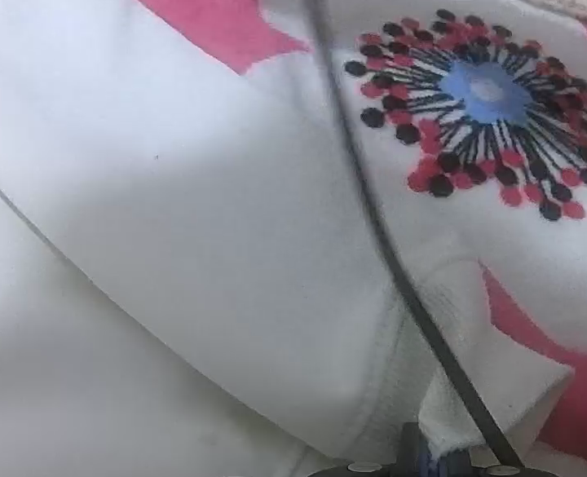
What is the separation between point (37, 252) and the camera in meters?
0.174

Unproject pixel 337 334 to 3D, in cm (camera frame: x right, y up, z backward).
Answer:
(1.1, -2.4, -15.4)

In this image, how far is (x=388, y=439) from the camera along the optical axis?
0.480ft

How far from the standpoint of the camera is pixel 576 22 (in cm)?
32.8

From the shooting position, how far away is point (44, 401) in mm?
153

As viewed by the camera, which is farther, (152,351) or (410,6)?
(410,6)

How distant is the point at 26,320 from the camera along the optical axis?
164mm

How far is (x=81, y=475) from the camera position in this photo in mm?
143

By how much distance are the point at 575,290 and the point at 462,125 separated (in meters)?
0.086

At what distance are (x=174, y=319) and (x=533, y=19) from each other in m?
0.274

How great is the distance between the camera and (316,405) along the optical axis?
15.0 cm

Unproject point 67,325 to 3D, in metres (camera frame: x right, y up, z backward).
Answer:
(-0.065, -0.023, -0.165)

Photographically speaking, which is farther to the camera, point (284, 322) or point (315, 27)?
point (315, 27)

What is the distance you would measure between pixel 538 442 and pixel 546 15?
0.851 feet

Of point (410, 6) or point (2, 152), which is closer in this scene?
point (2, 152)

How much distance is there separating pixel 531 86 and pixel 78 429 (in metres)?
0.248

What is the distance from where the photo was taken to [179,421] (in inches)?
6.11

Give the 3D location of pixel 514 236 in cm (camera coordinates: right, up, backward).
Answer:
(8.4, 0.2, -22.4)

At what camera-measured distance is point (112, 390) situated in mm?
158

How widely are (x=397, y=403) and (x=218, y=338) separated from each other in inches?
1.92

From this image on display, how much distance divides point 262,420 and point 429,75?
0.589ft
